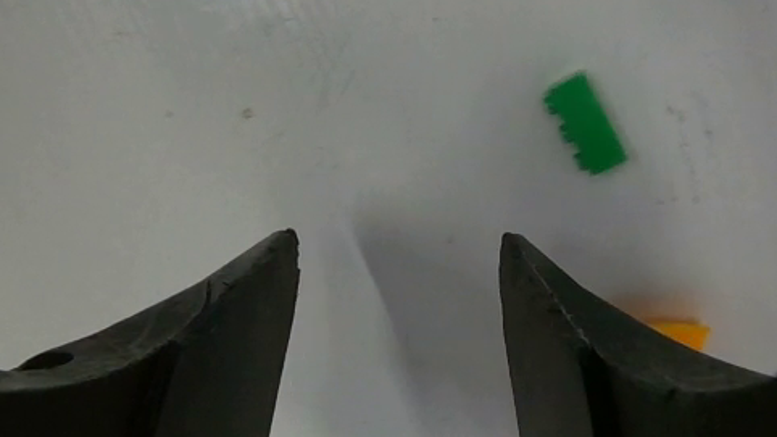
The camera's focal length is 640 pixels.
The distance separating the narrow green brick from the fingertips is 5.5 cm.
